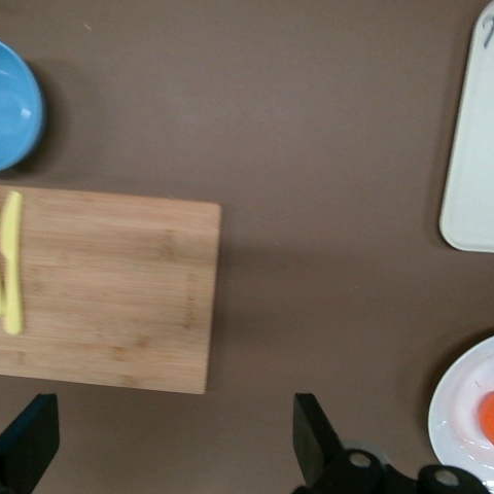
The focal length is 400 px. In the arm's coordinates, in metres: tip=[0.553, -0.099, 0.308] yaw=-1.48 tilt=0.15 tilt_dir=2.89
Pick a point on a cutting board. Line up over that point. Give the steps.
Cutting board: pixel (117, 268)
Where the gripper would land: (206, 245)
Offset right in the image ≈ -0.105 m
Offset up in the image ≈ -0.026 m
Image right, in the arm's axes = (cos(yaw), sin(yaw)) = (cos(-1.48), sin(-1.48)) = (0.091, -0.996)
Image up, in the arm's axes = (-sin(yaw), cos(yaw)) = (0.996, 0.091)
Move = offset right * image right + offset up * image up = -0.105 * (0.091, -0.996) + (-0.026) * (0.996, 0.091) = (-0.035, 0.102) m
New position = tip + move = (0.553, -0.099) + (-0.035, 0.102) = (0.518, 0.003) m
Distance to move = sqrt((-0.035)^2 + 0.102^2) = 0.108 m
Lined up already (within 0.02 m)? 0.108 >= 0.02, so no
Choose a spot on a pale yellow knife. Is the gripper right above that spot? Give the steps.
Pale yellow knife: pixel (9, 231)
Where the gripper would land: (206, 245)
Offset right in the image ≈ -0.229 m
Offset up in the image ≈ 0.020 m
Image right, in the arm's axes = (cos(yaw), sin(yaw)) = (cos(-1.48), sin(-1.48)) = (0.091, -0.996)
Image up, in the arm's axes = (-sin(yaw), cos(yaw)) = (0.996, 0.091)
Move = offset right * image right + offset up * image up = -0.229 * (0.091, -0.996) + 0.020 * (0.996, 0.091) = (-0.001, 0.230) m
New position = tip + move = (0.553, -0.099) + (-0.001, 0.230) = (0.552, 0.131) m
Distance to move = sqrt((-0.001)^2 + 0.230^2) = 0.230 m
Lined up (within 0.02 m)? 0.230 >= 0.02, so no
